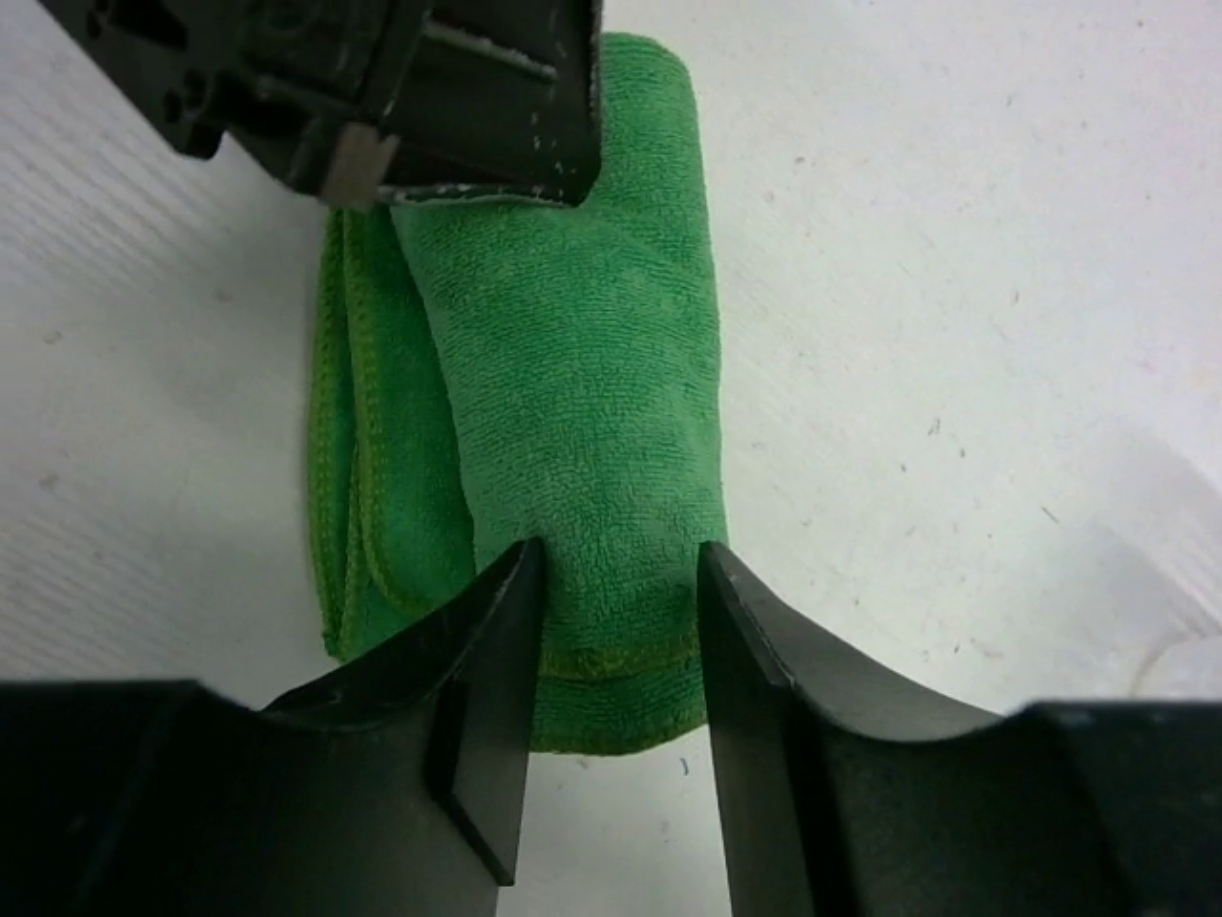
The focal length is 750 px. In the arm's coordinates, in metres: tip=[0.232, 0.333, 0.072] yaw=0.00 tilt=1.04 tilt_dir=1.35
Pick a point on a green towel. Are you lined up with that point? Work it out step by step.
Green towel: pixel (520, 358)
Going straight down, the gripper lands at: (619, 560)
Error right in the picture ~ -0.021 m
Error up in the picture ~ 0.040 m
Picture right, in the arm's axes = (cos(yaw), sin(yaw)) = (cos(0.00), sin(0.00)) = (1.000, 0.000)
Picture up, in the arm's axes = (-sin(yaw), cos(yaw)) = (0.000, 1.000)
Move = error right * picture right + error up * picture up = -0.021 * (1.000, 0.000) + 0.040 * (0.000, 1.000) = (-0.021, 0.040) m
Target = tip + move = (0.232, 0.333) + (-0.021, 0.040) = (0.211, 0.373) m
Distance to move = sqrt((-0.021)**2 + 0.040**2) = 0.045 m
Lined up (within 0.02 m)? 0.045 >= 0.02, so no
